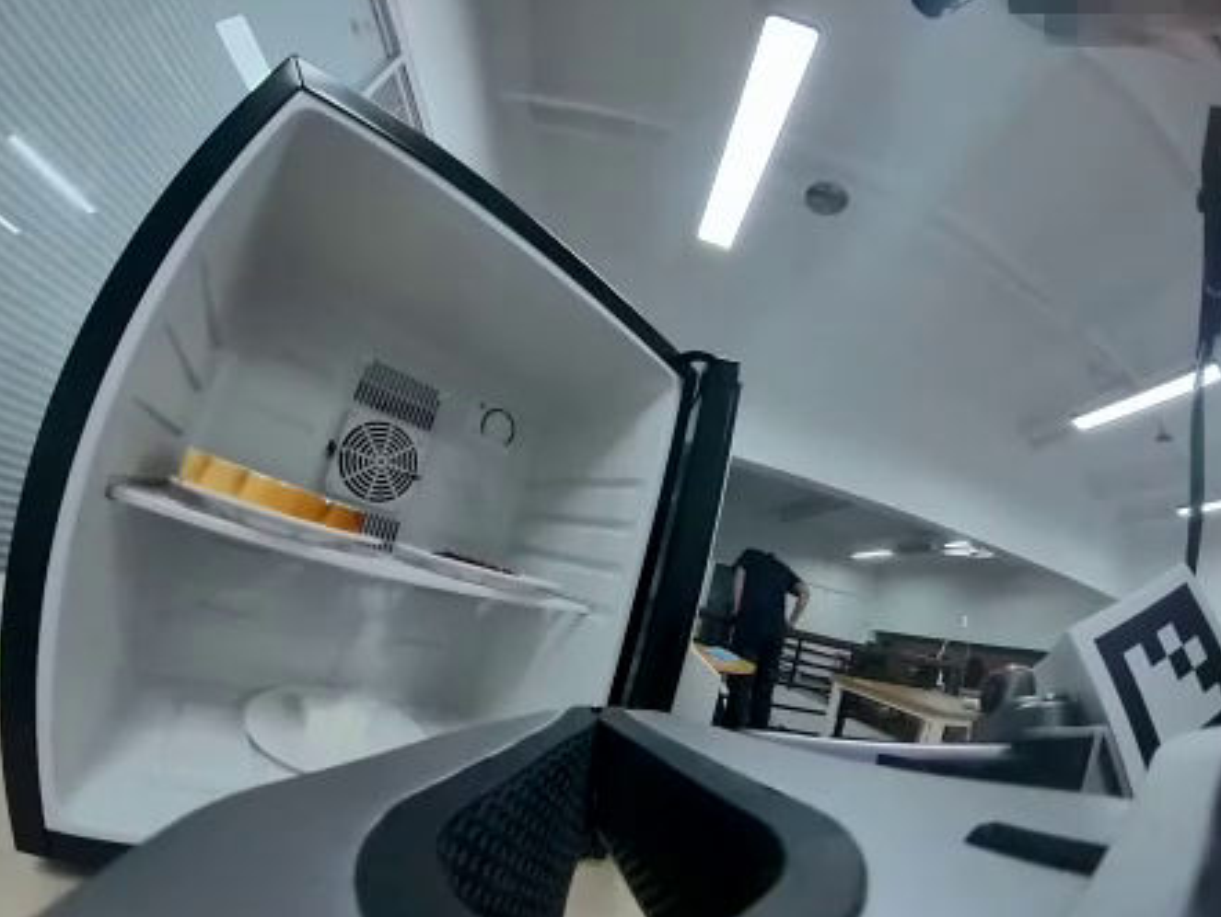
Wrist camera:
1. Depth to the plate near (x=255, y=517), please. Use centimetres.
The plate near (x=255, y=517) sits about 19.5 cm away.
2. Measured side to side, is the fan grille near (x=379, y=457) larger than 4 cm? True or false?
True.
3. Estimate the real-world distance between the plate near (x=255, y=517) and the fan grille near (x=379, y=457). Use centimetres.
roughly 20.2 cm
